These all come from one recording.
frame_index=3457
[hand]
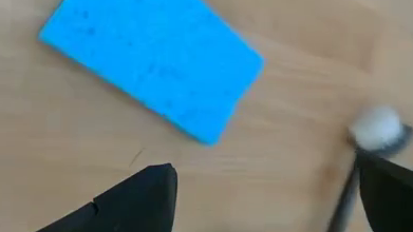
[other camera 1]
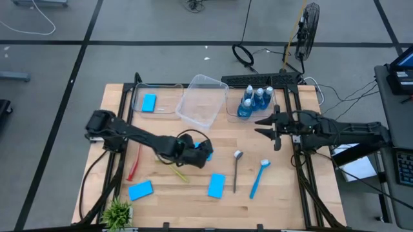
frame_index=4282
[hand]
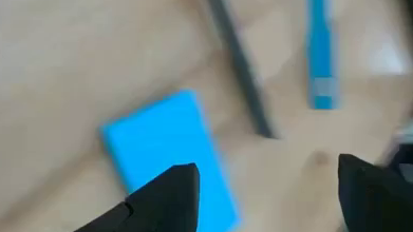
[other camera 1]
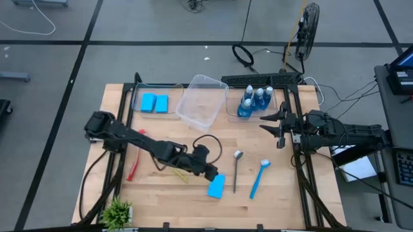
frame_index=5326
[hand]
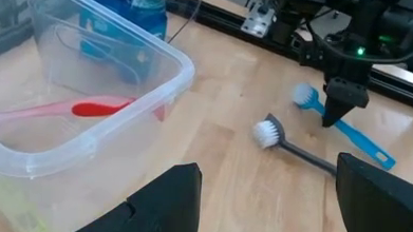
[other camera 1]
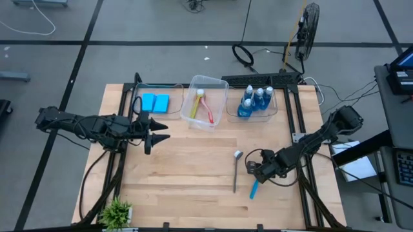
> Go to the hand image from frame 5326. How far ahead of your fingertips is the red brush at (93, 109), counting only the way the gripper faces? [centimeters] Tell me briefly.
About 22.3 centimeters, forward only.
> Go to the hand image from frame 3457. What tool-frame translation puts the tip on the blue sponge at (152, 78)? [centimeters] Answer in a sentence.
You'd move 5.2 centimeters left, 1.0 centimeters up and 7.4 centimeters forward.
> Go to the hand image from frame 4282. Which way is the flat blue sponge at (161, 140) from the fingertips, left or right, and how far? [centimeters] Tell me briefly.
Maybe 5.5 centimeters left.
